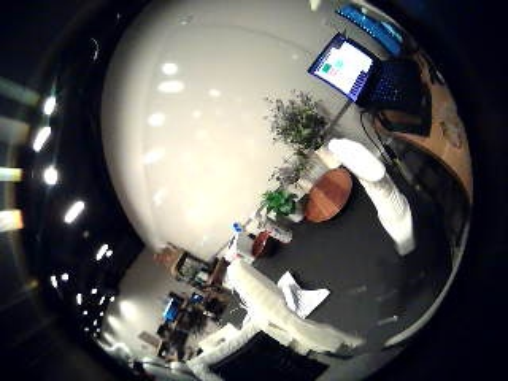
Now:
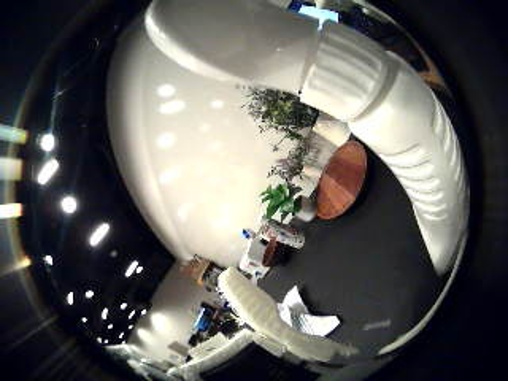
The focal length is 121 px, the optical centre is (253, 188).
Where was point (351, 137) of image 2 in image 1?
[341, 166]
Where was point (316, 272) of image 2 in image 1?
[304, 260]
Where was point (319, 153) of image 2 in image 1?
[312, 169]
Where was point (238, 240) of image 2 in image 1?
[220, 233]
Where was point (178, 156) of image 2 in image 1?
[177, 142]
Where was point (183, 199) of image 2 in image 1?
[170, 185]
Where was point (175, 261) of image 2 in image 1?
[145, 247]
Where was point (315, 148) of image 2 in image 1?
[310, 164]
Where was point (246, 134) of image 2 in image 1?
[255, 139]
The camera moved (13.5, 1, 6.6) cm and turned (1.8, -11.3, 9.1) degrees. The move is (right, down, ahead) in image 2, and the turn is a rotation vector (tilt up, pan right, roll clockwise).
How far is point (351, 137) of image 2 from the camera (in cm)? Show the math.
Same point in image 1: (341, 166)
Lens distortion: too large to triangulate
Depth by eye ≈ 32.2 cm
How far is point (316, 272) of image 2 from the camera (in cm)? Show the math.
Same point in image 1: (304, 260)
Lens distortion: too large to triangulate
Depth by eye ≈ 27.9 cm
